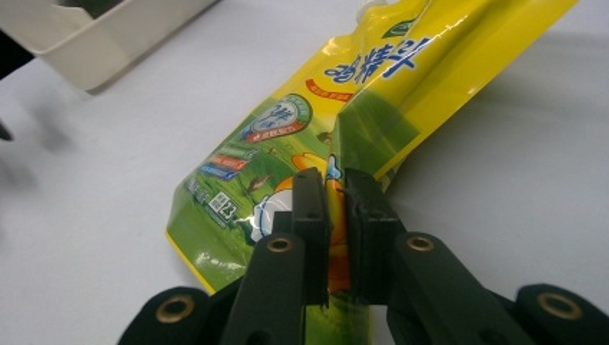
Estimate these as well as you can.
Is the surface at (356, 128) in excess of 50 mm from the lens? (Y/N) Y
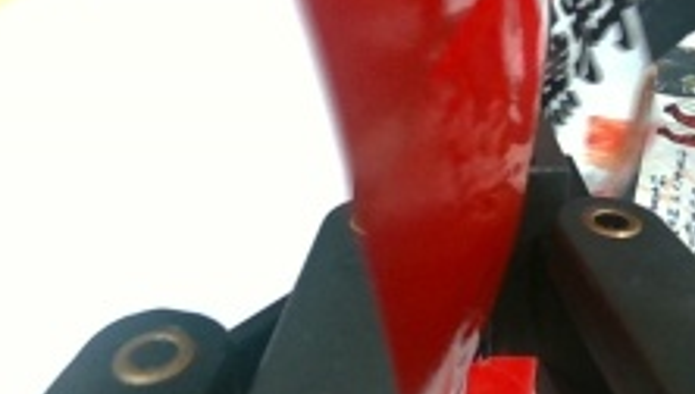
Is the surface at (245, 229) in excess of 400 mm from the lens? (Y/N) N
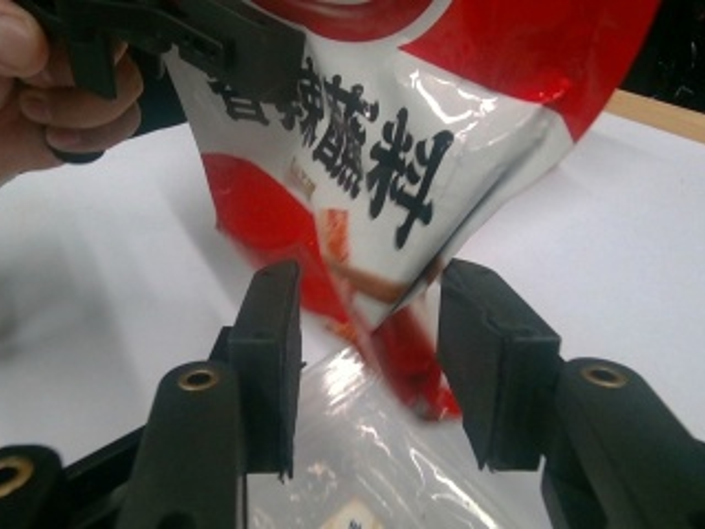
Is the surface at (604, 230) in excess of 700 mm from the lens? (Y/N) N
